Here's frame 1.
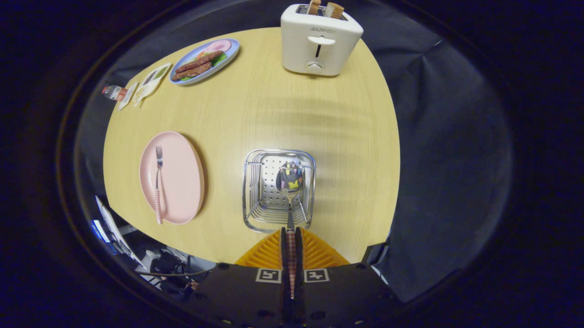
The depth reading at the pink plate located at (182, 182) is 9.2 inches.
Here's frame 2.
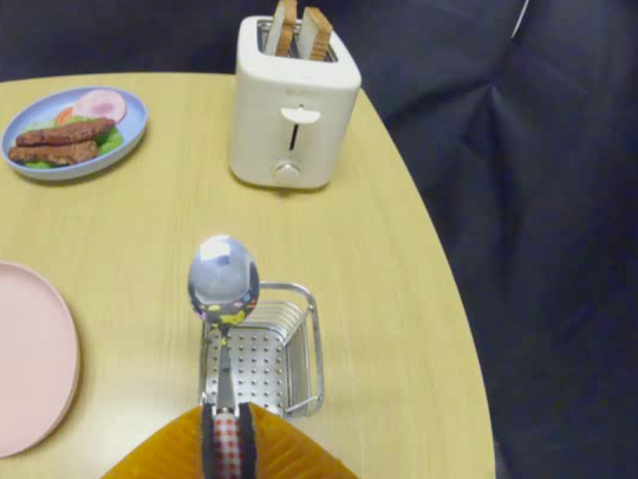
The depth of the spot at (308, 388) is 10.8 inches.
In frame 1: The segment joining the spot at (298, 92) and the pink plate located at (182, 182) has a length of 12.3 inches.
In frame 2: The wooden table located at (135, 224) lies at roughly 14.7 inches from the camera.
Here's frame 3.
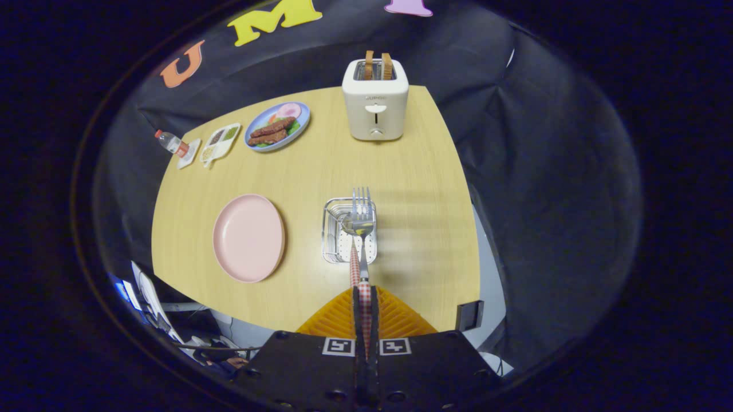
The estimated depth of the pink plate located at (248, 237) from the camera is 13.3 inches.
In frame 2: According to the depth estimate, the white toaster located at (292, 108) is 13.8 inches from the camera.
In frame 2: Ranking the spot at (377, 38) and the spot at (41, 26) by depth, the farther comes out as the spot at (377, 38).
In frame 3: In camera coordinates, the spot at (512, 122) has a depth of 19.6 inches.
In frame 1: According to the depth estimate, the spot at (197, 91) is 9.4 inches from the camera.
